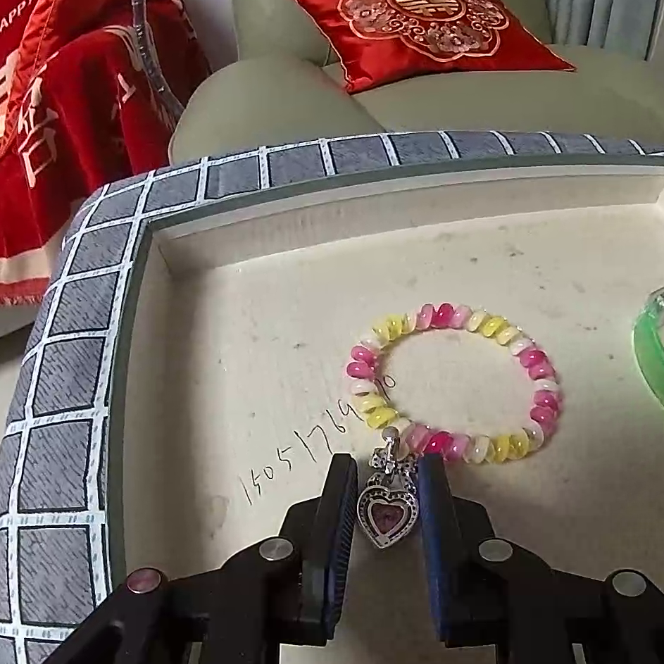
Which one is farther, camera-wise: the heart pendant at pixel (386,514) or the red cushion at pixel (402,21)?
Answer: the red cushion
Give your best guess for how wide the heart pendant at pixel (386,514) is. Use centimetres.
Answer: about 1.8 centimetres
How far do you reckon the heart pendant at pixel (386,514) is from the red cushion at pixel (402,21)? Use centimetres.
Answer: about 74.5 centimetres
